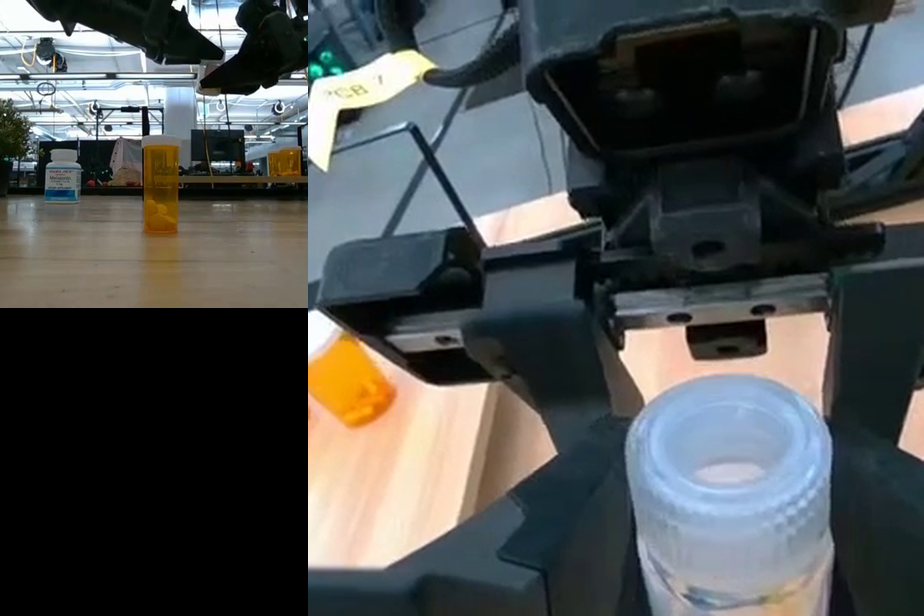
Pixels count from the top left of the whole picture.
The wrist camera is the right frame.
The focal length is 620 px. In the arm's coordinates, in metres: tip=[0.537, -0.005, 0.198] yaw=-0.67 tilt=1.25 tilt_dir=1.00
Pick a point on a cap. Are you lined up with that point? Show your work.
Cap: at (723, 577)
Where the gripper would land, going straight down: (724, 455)
Error right in the image: about -0.002 m
Error up in the image: about -0.022 m
Image right, in the arm's axes = (cos(yaw), sin(yaw)) = (cos(-0.67), sin(-0.67)) = (0.784, -0.621)
Image up, in the arm's axes = (-sin(yaw), cos(yaw)) = (0.621, 0.784)
Move = error right * image right + error up * image up = -0.002 * (0.784, -0.621) + (-0.022) * (0.621, 0.784) = (-0.015, -0.016) m
Target = tip + move = (0.537, -0.005) + (-0.015, -0.016) = (0.522, -0.021) m
Distance to move = sqrt((-0.015)^2 + (-0.016)^2) = 0.022 m
Lined up (within 0.02 m)? 0.022 >= 0.02, so no
